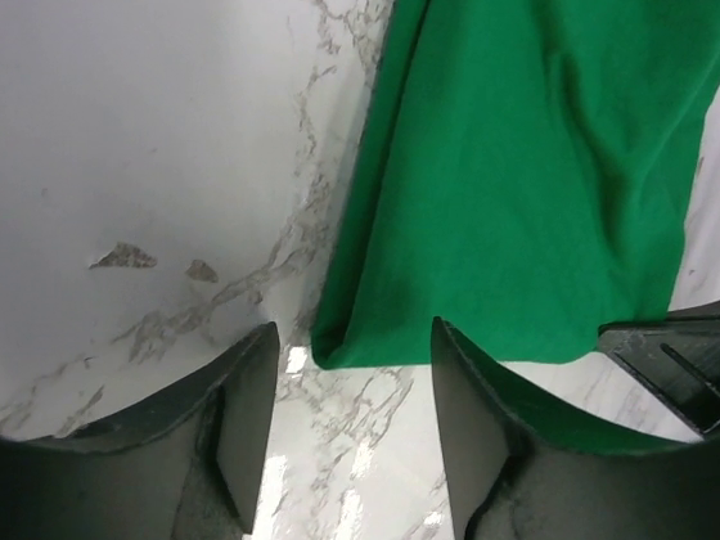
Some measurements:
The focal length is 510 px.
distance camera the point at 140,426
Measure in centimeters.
7.6

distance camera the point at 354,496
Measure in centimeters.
20.4

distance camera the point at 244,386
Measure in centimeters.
10.2

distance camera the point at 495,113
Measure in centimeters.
17.4

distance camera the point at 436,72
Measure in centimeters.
14.9

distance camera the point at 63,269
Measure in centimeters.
11.1

